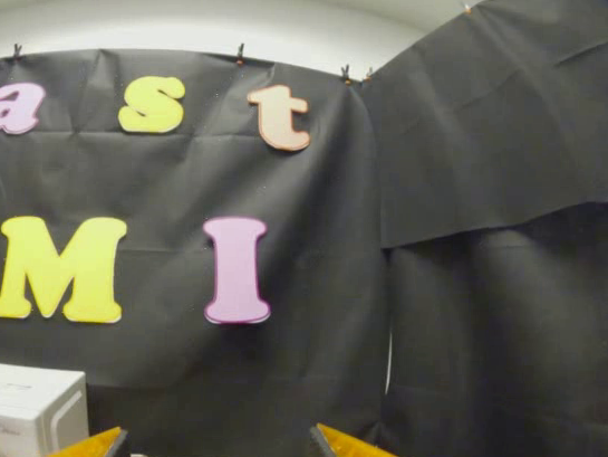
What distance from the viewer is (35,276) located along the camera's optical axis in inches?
28.02

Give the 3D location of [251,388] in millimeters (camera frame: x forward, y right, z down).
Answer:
(821, -119, 458)

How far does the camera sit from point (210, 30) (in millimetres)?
1244

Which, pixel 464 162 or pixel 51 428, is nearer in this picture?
pixel 51 428

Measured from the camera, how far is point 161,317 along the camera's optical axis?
795 millimetres

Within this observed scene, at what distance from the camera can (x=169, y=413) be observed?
2.357 ft

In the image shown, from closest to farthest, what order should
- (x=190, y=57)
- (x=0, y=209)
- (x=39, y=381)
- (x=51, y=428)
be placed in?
1. (x=51, y=428)
2. (x=39, y=381)
3. (x=0, y=209)
4. (x=190, y=57)

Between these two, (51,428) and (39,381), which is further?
(39,381)

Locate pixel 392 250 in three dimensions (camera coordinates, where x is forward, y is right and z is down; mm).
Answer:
(1039, 262, 65)

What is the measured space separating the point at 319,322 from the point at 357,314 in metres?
0.113

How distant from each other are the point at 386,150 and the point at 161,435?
1.135 meters

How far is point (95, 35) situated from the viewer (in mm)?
1060

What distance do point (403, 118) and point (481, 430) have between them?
97.1cm

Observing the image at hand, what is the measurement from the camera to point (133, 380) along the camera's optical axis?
0.712 m

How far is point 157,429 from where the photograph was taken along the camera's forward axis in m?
0.693

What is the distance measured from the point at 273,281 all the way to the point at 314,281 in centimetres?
11.9

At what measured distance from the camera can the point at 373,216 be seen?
108.4 centimetres

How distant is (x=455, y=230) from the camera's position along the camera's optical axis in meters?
0.832

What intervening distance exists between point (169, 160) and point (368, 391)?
940mm

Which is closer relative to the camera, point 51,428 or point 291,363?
point 51,428

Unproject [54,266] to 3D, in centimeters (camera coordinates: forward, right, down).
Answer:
(74.3, -62.7, 8.8)

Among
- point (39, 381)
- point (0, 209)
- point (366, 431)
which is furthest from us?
point (366, 431)

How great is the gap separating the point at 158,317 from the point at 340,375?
20.59 inches
